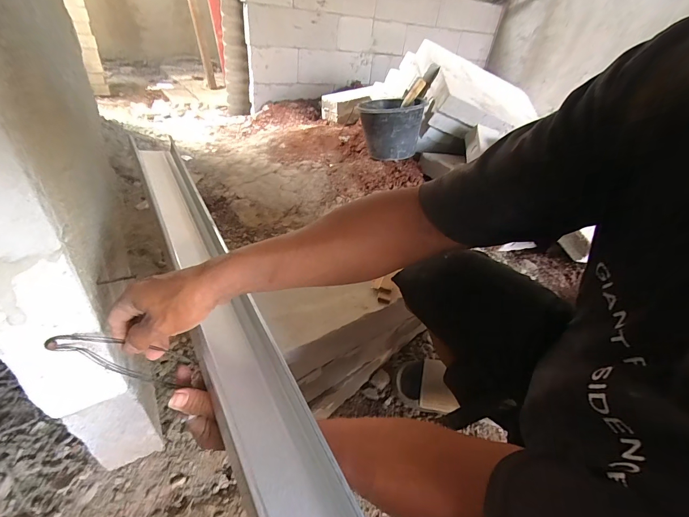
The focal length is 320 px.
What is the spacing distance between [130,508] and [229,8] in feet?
7.12

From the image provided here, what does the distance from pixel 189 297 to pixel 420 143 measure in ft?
4.08

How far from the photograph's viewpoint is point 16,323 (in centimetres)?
27.7

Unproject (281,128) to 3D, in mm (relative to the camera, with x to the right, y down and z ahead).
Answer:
(-366, -753, 1857)

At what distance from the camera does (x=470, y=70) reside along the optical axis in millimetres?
1250

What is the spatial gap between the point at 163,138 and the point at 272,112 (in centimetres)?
63.0

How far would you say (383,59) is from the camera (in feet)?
7.47

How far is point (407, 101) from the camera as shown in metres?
1.25

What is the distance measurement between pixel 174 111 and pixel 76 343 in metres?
2.46

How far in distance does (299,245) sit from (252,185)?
1060 millimetres

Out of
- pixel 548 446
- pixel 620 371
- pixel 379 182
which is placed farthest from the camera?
pixel 379 182

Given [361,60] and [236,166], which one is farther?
[361,60]

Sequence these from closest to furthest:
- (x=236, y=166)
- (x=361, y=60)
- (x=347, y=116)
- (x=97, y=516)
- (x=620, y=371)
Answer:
(x=620, y=371) < (x=97, y=516) < (x=236, y=166) < (x=347, y=116) < (x=361, y=60)

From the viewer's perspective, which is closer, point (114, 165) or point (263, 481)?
point (263, 481)

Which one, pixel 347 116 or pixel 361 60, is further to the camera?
pixel 361 60

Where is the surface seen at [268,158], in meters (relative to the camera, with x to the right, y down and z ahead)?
(-0.351, -0.461, 1.477)

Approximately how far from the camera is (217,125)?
2020mm

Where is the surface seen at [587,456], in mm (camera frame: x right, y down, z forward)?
(177, 144, 234)

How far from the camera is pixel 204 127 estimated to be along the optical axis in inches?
79.17

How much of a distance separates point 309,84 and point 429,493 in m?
2.33

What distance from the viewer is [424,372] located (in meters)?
0.69

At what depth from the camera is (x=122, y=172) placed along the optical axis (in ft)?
4.14

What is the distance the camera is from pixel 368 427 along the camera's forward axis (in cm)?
32.2
